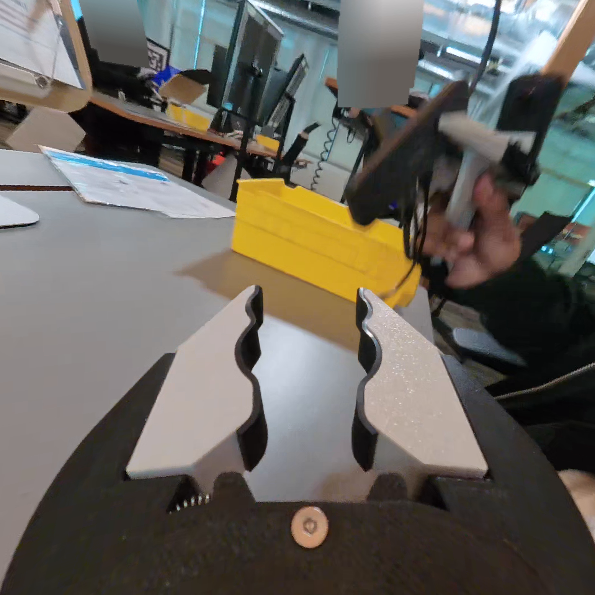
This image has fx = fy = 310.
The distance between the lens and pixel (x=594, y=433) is 0.253 m.
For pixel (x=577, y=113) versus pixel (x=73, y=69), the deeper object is pixel (x=577, y=113).
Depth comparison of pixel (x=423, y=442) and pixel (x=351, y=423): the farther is pixel (x=351, y=423).
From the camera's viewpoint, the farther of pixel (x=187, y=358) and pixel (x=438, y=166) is pixel (x=438, y=166).
